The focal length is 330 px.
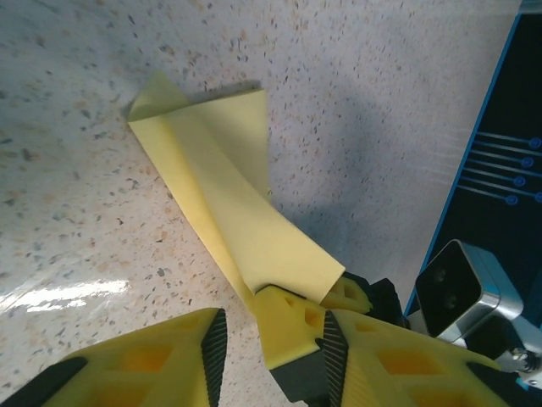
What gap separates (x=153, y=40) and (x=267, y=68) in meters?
0.060

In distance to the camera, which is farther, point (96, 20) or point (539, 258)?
point (539, 258)

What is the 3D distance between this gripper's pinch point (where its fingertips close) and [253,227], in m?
0.069

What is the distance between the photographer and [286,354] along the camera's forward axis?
0.159 meters

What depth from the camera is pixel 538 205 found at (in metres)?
0.583

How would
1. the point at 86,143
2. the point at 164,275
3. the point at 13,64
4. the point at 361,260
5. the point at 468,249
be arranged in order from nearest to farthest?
the point at 13,64, the point at 86,143, the point at 164,275, the point at 468,249, the point at 361,260

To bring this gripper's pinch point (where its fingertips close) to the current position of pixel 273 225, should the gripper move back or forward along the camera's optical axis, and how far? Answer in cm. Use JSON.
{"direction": "forward", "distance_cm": 6.6}

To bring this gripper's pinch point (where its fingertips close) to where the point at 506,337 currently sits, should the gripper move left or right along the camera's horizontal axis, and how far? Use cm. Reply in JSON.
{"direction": "right", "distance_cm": 10.4}

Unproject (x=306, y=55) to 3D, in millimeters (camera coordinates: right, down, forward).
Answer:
(20, -80, 178)

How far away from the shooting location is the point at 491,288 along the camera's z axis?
0.497 feet

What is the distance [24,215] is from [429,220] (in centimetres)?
56.0

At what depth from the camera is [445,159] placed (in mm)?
492

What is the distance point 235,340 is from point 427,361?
0.555 ft

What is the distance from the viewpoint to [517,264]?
59.2cm

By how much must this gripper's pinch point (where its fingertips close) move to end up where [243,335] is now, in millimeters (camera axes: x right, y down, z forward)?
(-20, 54, 126)

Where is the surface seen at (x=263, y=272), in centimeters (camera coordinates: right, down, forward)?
(-0.4, 3.6, 17.0)

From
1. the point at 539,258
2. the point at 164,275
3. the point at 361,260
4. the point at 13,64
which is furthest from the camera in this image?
the point at 539,258

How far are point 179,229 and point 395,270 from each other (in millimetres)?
404

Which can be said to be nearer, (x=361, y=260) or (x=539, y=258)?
(x=361, y=260)

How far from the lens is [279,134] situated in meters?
0.183

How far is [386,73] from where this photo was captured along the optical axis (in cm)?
25.6

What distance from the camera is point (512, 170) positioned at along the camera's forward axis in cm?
60.5

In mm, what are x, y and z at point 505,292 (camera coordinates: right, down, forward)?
(110, 42, 153)

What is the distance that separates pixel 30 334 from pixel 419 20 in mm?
328

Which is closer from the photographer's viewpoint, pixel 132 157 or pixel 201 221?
pixel 132 157

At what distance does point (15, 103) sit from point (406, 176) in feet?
1.189

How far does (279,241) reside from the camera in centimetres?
16.2
